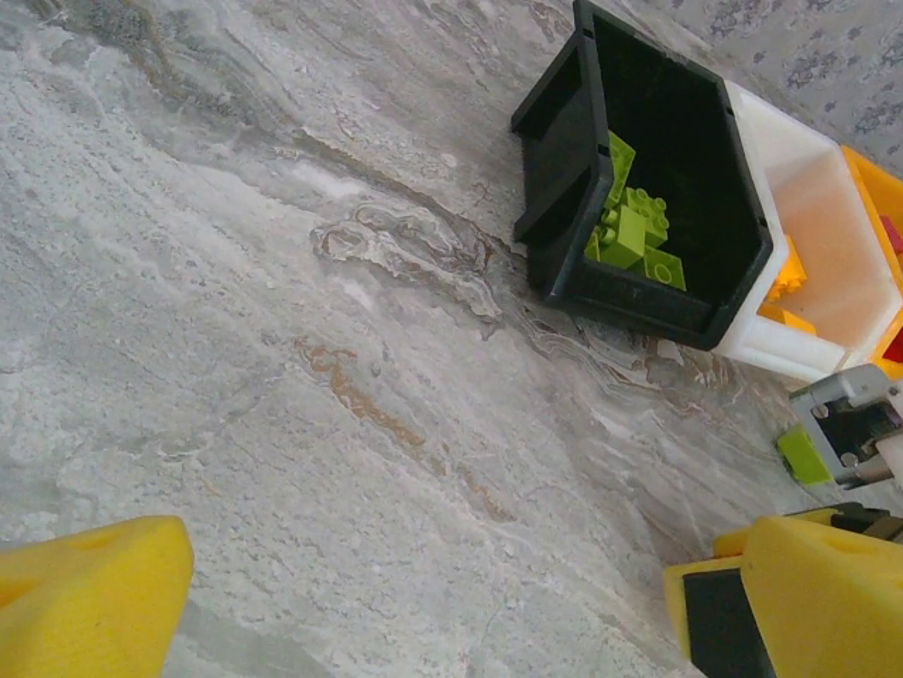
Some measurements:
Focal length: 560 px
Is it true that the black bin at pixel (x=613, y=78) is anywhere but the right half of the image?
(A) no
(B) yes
(A) no
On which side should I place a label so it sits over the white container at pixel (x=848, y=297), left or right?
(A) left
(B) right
(B) right
